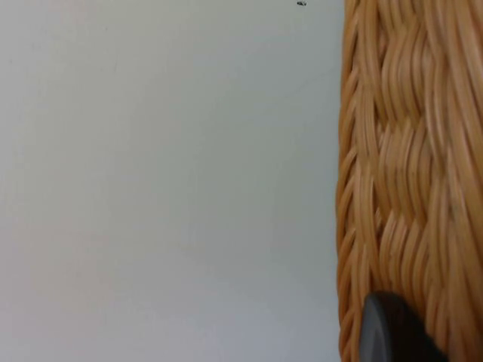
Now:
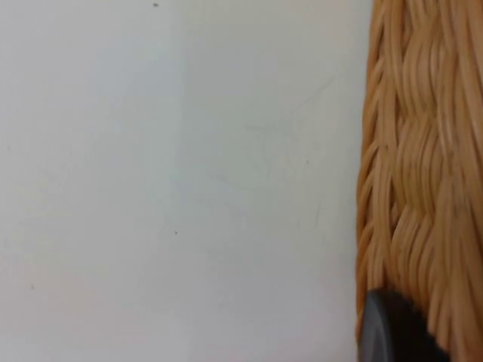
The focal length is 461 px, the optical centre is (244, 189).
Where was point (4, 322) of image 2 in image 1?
out of view
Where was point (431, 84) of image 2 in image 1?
moved
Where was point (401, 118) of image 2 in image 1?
moved
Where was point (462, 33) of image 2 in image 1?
moved
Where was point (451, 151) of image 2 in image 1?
moved
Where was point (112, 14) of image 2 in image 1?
out of view
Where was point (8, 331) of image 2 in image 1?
out of view
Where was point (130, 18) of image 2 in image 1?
out of view
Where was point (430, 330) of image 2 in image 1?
on the gripper
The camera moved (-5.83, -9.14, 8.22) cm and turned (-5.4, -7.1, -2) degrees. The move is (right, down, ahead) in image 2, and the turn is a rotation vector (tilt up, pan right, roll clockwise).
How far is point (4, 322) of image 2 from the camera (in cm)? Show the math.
In image 1: out of view, so can't triangulate
Depth ≈ 13.4 cm
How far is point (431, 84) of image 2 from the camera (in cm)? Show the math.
In image 1: it moved, so can't triangulate
Depth ≈ 9.7 cm
